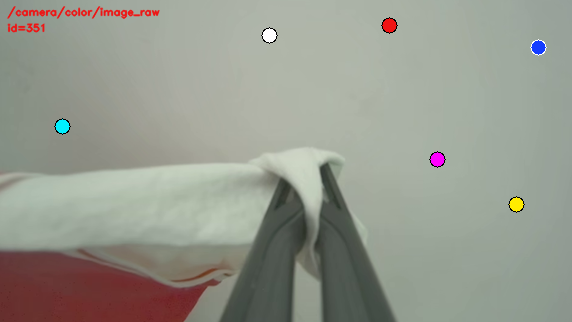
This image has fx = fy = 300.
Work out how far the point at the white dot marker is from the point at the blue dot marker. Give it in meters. Roughly 0.293 m
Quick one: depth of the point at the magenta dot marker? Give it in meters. Roughly 0.341 m
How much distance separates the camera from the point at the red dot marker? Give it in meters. Roughly 0.304 m
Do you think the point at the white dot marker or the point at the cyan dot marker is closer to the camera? The point at the white dot marker
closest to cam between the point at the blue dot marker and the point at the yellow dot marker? The point at the blue dot marker
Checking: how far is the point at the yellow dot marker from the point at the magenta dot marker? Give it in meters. Roughly 0.114 m
